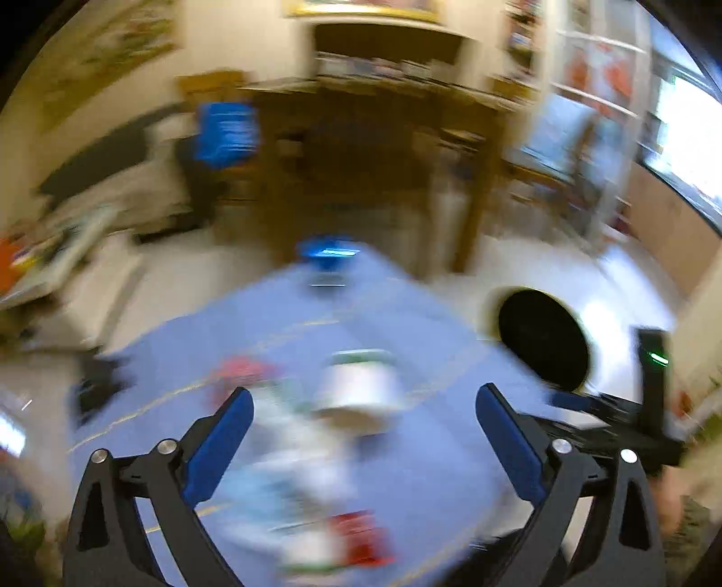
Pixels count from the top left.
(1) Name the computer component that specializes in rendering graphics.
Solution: The graphics processing unit (GPU)
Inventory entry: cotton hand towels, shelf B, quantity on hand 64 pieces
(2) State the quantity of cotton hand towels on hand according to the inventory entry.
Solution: The inventory entry lists 64 pieces on hand.
(3) If I'm looking through this camera, how far away is the point at 129,320? Give it in inches.
Solution: 37.0
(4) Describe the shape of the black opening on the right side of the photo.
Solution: Round, slightly oval
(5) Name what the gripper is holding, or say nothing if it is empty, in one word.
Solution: Nothing
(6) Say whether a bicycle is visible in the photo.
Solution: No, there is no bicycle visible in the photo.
